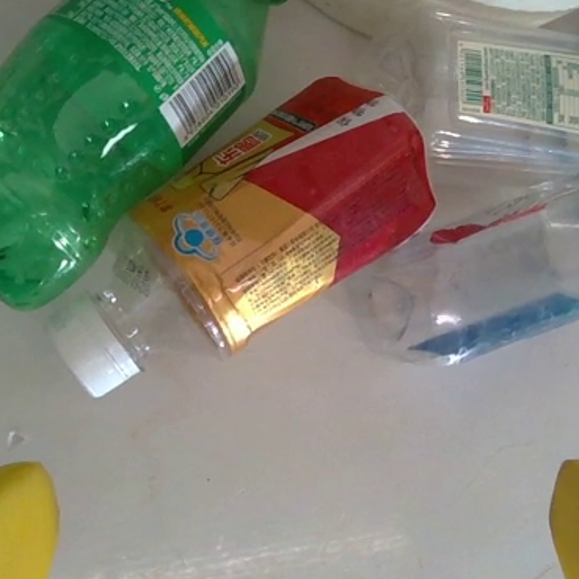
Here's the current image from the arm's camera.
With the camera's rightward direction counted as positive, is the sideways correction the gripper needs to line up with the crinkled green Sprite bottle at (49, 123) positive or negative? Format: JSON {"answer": "negative"}
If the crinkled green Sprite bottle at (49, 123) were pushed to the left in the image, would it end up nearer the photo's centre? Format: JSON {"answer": "no"}
